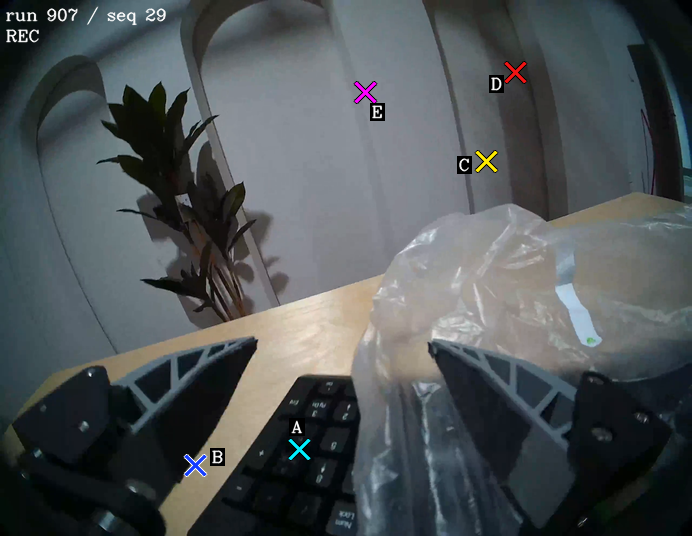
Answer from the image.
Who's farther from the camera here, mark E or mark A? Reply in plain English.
Mark E.

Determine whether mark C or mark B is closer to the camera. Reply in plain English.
Mark B, I think.

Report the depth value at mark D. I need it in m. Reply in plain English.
It's 1.47 m away.

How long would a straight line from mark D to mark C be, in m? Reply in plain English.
Roughly 0.67 m in a straight line.

